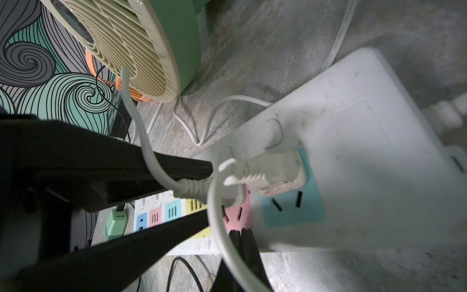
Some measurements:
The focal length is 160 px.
Move the jaws to point at the white plug at pixel (266, 178): how far each way?
Answer:
right by 1.5 cm, up by 3.4 cm
Move the jaws to point at the green desk fan: how far each way?
Answer:
left by 8.7 cm, up by 10.4 cm
